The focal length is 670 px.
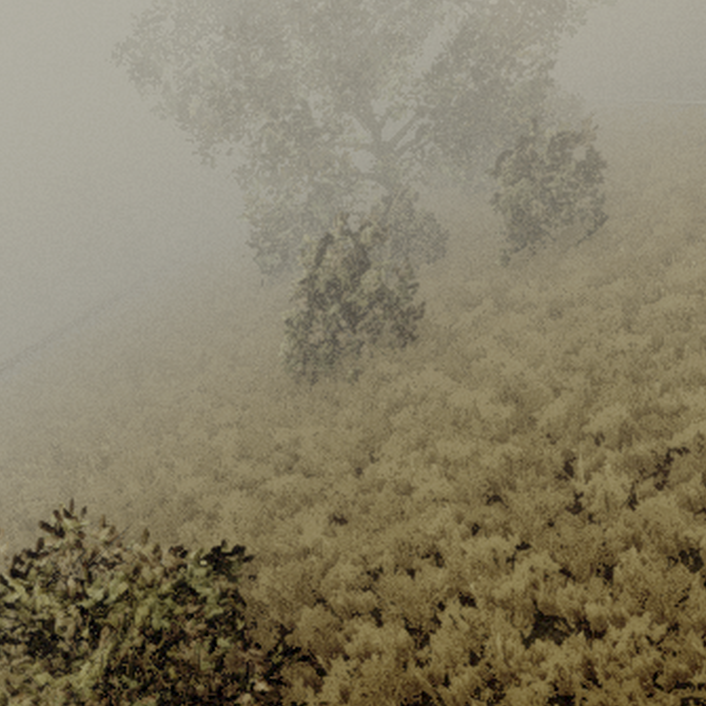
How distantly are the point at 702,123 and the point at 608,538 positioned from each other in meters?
22.0

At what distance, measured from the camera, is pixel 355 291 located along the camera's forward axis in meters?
14.7

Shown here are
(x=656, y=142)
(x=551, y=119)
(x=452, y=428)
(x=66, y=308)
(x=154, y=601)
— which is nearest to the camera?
(x=154, y=601)

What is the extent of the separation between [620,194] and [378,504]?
51.3 ft

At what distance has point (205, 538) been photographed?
9.63 metres

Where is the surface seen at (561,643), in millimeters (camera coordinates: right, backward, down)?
(2006, -6298, 2828)

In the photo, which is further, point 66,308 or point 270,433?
point 66,308

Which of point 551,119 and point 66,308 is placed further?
point 66,308

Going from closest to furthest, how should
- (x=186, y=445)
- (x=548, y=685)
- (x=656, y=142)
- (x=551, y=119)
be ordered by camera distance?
(x=548, y=685)
(x=186, y=445)
(x=656, y=142)
(x=551, y=119)

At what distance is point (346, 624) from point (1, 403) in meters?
25.7

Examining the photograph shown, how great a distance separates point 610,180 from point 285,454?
628 inches

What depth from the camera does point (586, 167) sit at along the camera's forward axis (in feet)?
61.1

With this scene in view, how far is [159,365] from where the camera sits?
2335cm

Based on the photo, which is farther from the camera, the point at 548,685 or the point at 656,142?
the point at 656,142

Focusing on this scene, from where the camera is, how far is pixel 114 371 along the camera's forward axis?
25.6 meters

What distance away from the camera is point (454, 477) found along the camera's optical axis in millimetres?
9591

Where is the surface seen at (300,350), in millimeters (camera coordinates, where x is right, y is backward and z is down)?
(-1248, -15464, 66)

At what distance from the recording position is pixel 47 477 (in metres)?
15.4

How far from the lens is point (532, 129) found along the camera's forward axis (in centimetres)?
1841

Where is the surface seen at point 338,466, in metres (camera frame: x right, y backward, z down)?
(-0.27, -10.88, 1.91)

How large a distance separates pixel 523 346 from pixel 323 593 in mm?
7016
